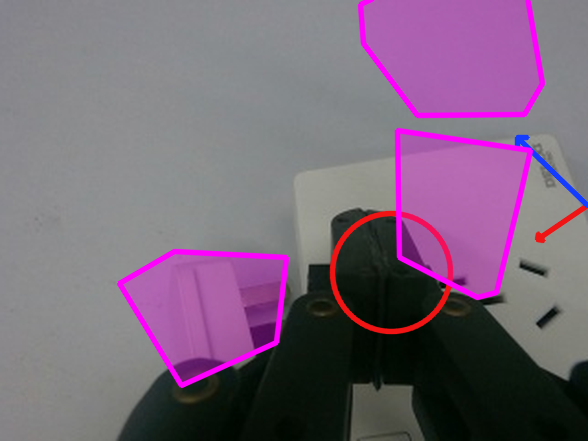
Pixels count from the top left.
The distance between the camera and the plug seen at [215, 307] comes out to 108 mm.
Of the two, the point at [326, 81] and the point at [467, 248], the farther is the point at [326, 81].
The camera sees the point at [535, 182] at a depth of 114 mm.
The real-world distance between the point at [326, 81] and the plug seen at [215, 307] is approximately 106 mm.
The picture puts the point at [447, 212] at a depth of 115 mm.
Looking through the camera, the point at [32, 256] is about 159 mm away.
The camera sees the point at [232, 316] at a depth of 107 mm.
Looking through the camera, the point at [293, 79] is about 169 mm away.
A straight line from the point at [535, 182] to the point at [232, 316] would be 96 mm long.
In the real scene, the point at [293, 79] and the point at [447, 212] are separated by 91 mm, point to point.
